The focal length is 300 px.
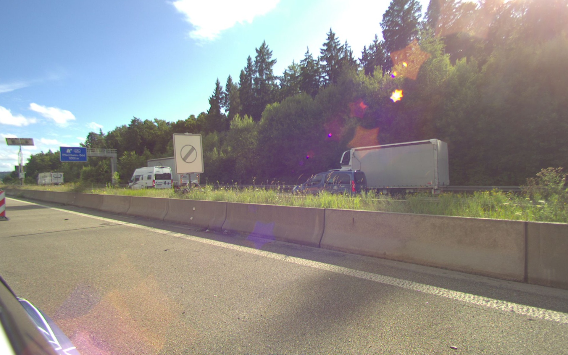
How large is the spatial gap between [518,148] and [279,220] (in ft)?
71.4

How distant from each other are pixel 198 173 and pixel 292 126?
70.2 feet

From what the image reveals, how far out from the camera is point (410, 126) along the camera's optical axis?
2604 cm

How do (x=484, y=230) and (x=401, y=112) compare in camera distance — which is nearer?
(x=484, y=230)

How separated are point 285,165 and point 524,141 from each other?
25.7 metres

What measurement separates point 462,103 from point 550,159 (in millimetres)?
6634

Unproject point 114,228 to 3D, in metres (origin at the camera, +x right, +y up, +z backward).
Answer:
(-5.39, -1.64, -9.60)

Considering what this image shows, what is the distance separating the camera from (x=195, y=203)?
10039 millimetres

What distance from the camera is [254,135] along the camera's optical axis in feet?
122

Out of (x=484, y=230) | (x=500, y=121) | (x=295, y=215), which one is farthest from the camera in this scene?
(x=500, y=121)

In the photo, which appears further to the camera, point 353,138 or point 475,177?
point 353,138

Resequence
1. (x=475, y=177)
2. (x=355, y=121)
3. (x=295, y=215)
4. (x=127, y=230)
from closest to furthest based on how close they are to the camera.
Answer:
(x=295, y=215)
(x=127, y=230)
(x=475, y=177)
(x=355, y=121)

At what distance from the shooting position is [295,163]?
108 ft

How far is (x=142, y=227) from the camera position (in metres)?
9.68

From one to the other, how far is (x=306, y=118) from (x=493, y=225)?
29402mm

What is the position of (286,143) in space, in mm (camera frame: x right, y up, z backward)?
(756, 3569, -32440)

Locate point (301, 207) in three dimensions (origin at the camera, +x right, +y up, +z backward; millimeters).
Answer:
(531, -722, -7030)

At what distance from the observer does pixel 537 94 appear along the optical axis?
71.2ft

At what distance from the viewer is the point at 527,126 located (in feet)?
65.7

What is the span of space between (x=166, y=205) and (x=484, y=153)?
625 inches

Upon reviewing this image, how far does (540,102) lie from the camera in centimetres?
1946

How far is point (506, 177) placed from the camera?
21165 mm

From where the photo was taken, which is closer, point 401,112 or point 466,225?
point 466,225
